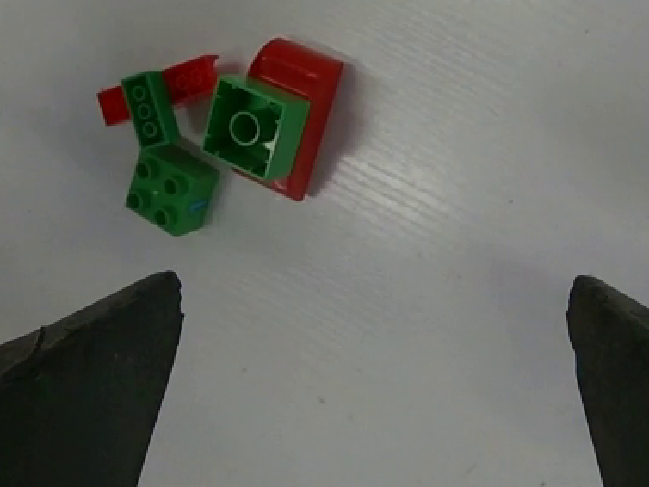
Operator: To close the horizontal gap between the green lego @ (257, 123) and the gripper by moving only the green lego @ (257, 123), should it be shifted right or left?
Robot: right
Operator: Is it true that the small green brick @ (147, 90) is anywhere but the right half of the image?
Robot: yes
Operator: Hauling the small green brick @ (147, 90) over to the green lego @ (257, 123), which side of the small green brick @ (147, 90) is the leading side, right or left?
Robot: right
